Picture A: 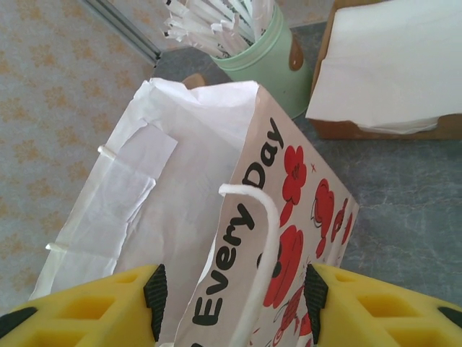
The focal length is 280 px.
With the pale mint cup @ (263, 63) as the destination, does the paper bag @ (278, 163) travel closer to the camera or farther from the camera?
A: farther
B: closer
A
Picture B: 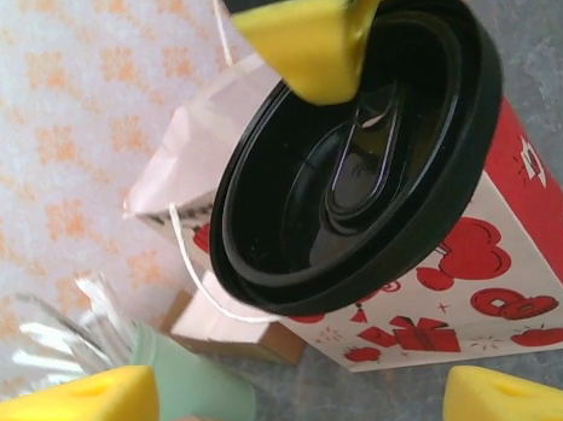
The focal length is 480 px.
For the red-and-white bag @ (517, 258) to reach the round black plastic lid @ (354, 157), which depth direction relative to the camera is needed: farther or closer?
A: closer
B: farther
A
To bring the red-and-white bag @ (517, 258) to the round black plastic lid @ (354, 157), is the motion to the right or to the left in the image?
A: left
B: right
A
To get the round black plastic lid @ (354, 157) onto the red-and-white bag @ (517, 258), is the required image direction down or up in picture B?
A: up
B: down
B
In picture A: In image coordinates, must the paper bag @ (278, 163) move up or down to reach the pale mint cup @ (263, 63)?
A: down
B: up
B
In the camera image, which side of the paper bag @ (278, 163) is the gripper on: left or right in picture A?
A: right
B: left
B
